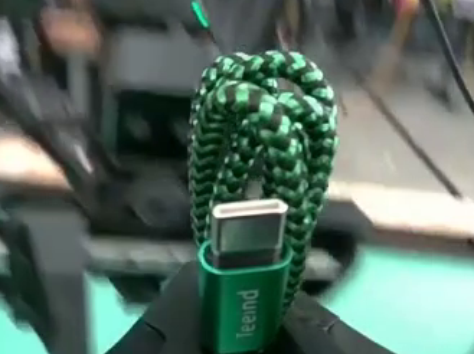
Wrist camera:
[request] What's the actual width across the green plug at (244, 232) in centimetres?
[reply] 1.3
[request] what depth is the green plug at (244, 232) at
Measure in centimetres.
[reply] 6.7
